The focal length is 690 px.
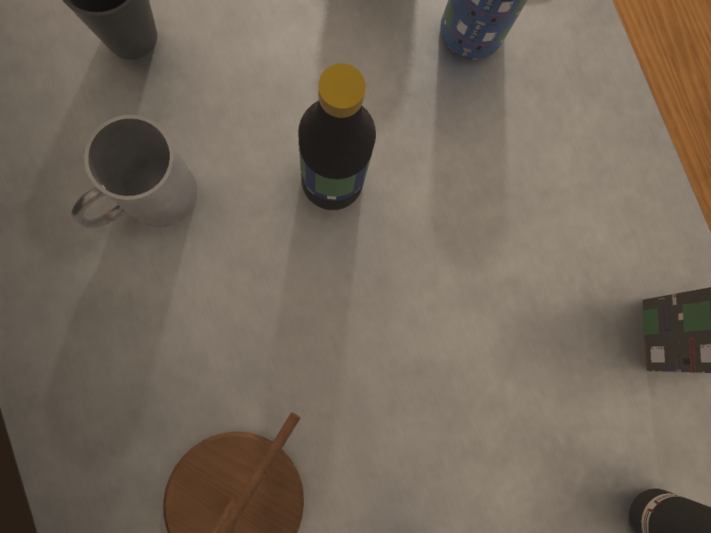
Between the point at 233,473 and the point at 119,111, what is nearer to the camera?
the point at 233,473

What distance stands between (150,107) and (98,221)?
0.431 feet

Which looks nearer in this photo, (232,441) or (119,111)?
(232,441)

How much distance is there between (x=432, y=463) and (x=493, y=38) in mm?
400

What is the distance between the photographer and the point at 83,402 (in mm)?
625

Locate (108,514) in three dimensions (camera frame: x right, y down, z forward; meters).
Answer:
(-0.219, 0.221, 0.613)

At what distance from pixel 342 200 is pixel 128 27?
0.239 meters

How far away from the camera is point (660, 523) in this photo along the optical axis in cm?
58.0

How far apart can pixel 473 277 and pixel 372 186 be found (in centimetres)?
13.0

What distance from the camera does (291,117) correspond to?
0.672m

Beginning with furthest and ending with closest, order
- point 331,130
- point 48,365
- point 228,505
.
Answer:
1. point 48,365
2. point 228,505
3. point 331,130

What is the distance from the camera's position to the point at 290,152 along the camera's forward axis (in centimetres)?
66.8

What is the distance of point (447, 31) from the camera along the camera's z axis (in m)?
0.669

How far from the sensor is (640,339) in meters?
0.663

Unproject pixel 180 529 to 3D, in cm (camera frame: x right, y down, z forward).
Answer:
(-15.3, 22.9, 60.2)

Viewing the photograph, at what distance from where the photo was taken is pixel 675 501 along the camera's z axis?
589 mm

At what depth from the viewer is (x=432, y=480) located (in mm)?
634
